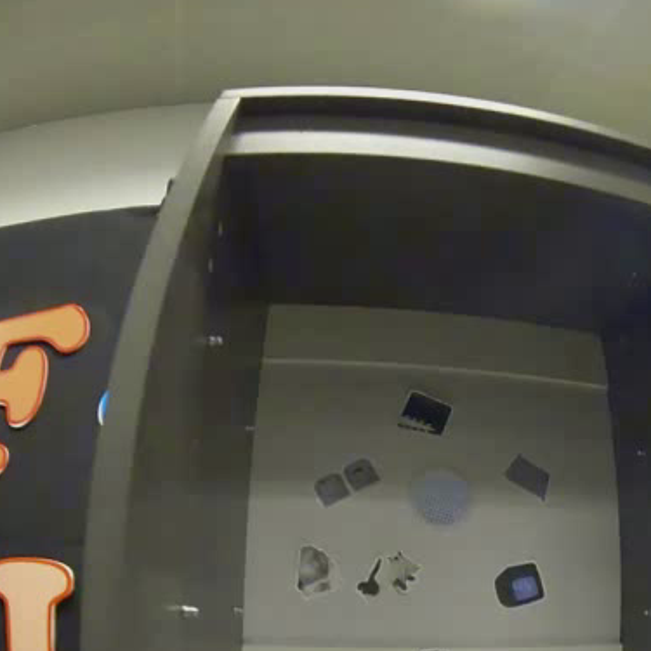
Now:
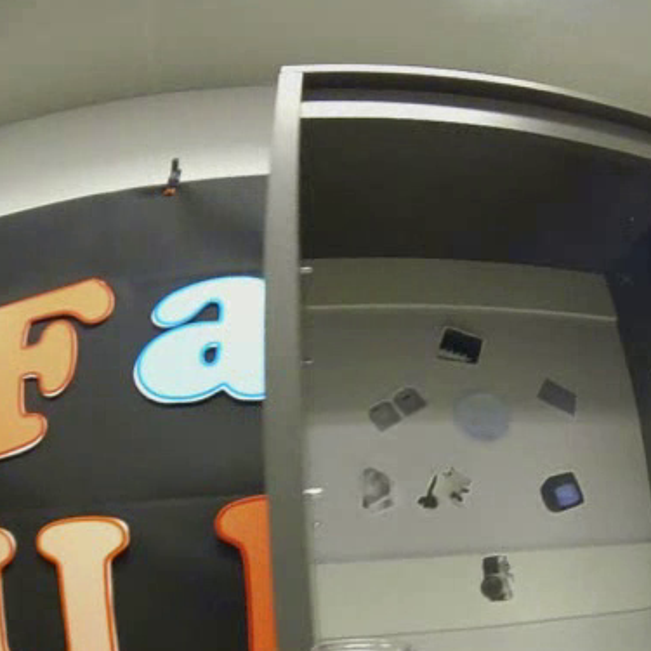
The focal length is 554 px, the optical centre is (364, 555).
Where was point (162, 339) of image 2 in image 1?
hidden
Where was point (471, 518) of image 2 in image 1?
[414, 608]
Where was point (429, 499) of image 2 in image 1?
[370, 584]
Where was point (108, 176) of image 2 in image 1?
[106, 191]
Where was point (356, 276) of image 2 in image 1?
[319, 327]
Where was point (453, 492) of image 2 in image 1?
[398, 578]
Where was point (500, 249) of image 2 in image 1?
[483, 303]
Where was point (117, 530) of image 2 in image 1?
[63, 575]
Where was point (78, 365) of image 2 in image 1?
[46, 396]
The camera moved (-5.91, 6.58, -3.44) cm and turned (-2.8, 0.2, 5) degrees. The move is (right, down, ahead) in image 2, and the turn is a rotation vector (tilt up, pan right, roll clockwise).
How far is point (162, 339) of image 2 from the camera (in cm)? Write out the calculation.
Same point in image 1: hidden, so can't triangulate
Depth by eye ≈ 71.0 cm
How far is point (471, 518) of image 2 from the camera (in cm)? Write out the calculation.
Same point in image 1: (414, 608)
Lens distortion: too large to triangulate
Depth by eye ≈ 52.8 cm
